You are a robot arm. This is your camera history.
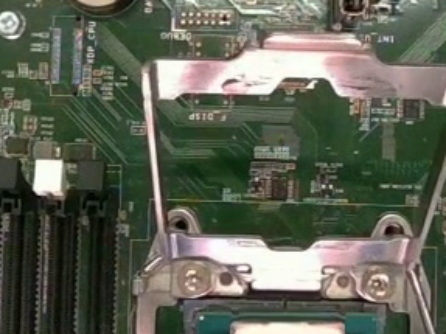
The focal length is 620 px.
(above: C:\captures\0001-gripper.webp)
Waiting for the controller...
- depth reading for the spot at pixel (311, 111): 162 millimeters
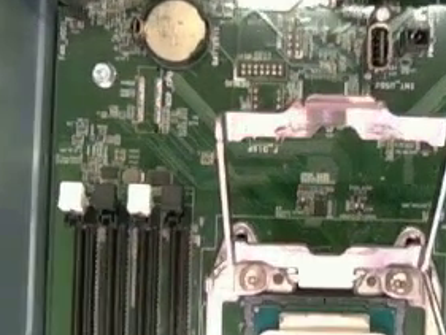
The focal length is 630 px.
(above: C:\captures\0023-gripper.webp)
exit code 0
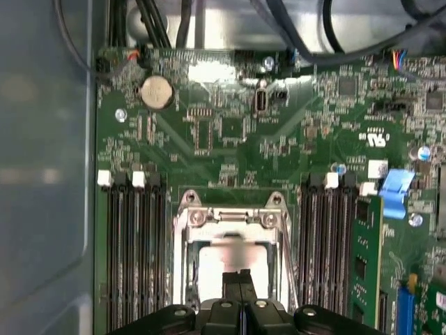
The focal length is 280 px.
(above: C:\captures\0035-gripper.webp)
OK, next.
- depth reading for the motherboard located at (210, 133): 179 millimeters
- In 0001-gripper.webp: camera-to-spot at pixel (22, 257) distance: 160 millimeters
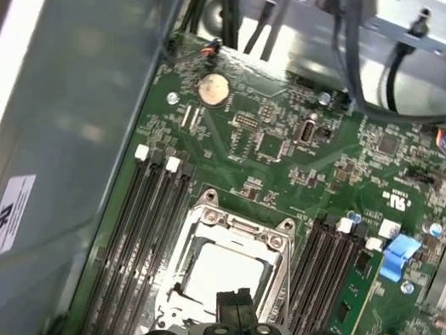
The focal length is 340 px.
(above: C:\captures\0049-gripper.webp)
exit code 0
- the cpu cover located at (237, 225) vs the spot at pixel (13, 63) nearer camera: the spot at pixel (13, 63)
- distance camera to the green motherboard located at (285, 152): 227 millimeters
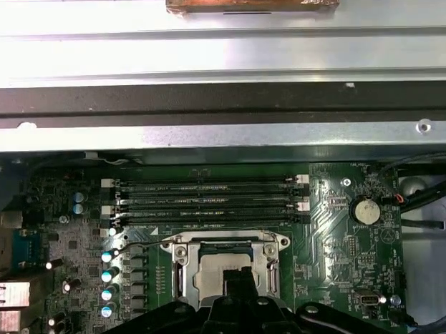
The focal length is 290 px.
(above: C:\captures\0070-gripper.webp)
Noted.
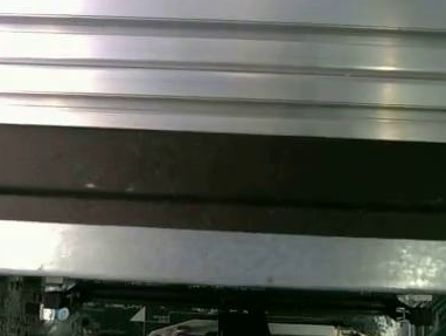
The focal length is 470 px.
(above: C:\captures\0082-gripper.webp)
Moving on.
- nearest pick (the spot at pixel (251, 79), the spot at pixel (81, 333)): the spot at pixel (81, 333)
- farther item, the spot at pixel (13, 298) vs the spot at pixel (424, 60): the spot at pixel (424, 60)
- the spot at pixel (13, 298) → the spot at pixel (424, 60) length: 229 millimeters
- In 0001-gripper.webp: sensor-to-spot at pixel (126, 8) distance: 163 millimeters
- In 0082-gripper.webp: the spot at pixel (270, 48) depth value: 237 millimeters
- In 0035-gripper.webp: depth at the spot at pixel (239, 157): 179 millimeters
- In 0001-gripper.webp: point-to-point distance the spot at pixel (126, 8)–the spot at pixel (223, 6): 26 millimeters
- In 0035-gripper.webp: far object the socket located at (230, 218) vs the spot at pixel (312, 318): the socket located at (230, 218)
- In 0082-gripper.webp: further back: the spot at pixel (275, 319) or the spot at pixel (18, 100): the spot at pixel (18, 100)
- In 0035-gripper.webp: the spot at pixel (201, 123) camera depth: 179 millimeters
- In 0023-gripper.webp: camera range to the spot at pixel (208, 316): 204 millimeters
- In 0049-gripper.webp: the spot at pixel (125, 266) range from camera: 224 millimeters
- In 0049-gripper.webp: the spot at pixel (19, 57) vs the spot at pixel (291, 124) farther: the spot at pixel (291, 124)
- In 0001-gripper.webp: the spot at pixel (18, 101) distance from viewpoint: 164 millimeters
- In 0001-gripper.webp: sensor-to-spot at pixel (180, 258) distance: 157 millimeters
